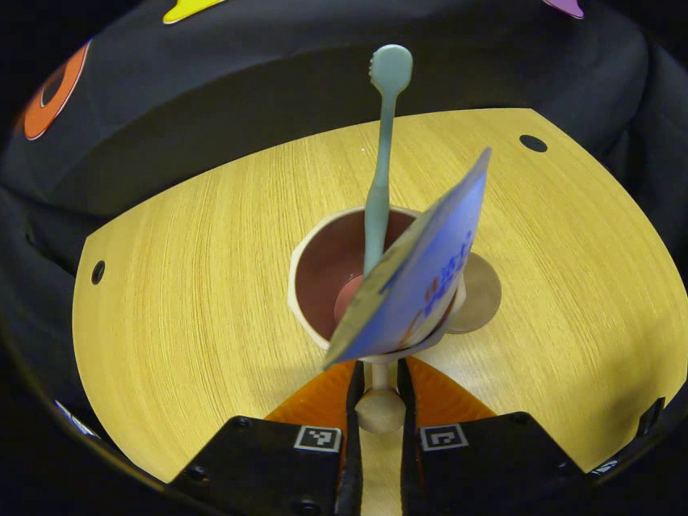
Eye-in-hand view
Of point (510, 320) and point (203, 264), the more distant from the viewpoint is point (203, 264).
Taking depth into account, point (304, 66) and point (510, 320) are 46.3 centimeters apart.
Of the two, point (304, 66) and point (245, 421), the one nearest the camera is point (245, 421).
Given point (220, 238) and point (234, 329), the farther one from the lens is point (220, 238).
